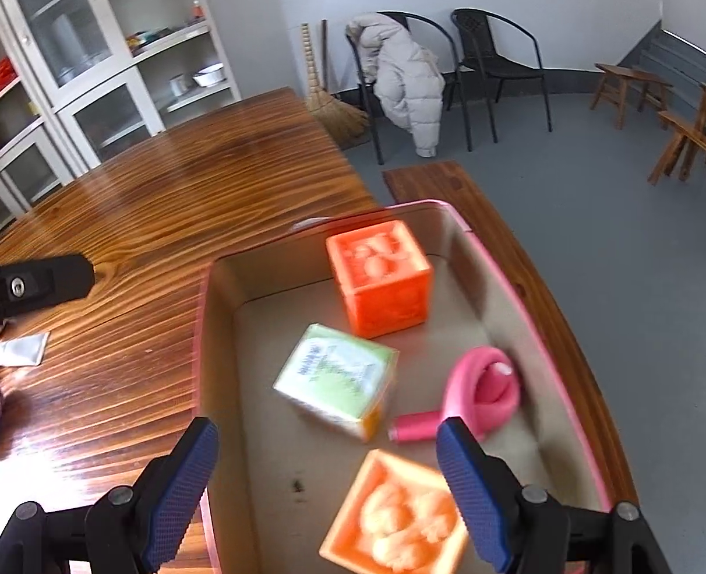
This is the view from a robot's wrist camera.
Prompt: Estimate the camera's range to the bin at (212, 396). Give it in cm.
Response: 18.3 centimetres

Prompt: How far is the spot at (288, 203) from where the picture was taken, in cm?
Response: 37.0 centimetres

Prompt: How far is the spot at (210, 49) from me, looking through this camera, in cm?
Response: 143.9 centimetres

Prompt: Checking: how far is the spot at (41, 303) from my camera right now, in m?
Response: 0.090 metres

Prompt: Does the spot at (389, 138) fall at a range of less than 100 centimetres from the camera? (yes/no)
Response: no

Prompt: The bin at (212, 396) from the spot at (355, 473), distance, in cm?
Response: 9.3 centimetres

